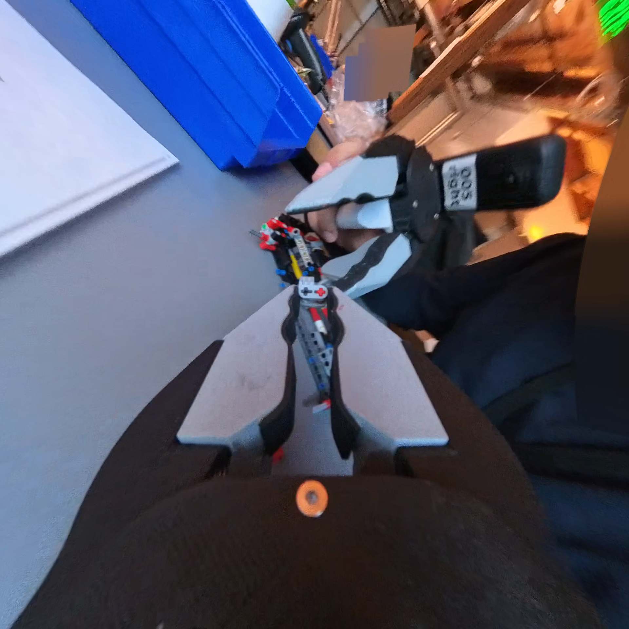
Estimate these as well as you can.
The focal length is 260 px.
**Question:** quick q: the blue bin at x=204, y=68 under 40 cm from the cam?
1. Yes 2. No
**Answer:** 1

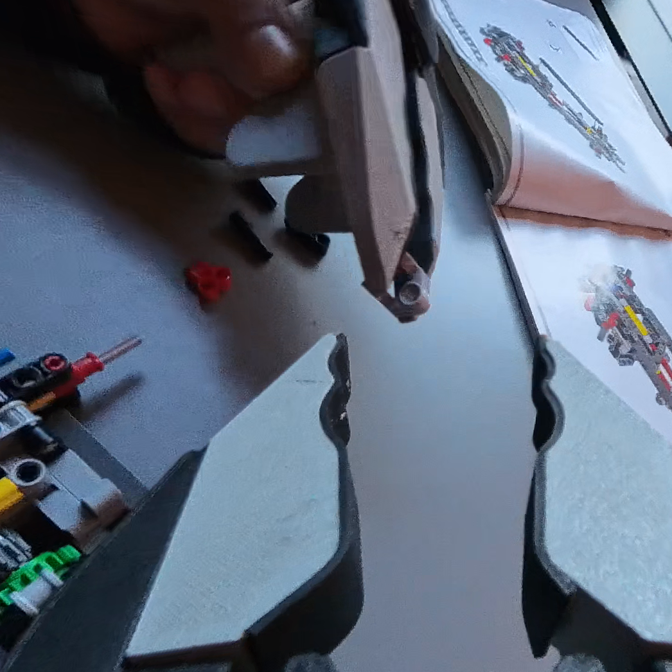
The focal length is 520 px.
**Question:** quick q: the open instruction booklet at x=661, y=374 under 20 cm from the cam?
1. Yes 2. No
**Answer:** 2

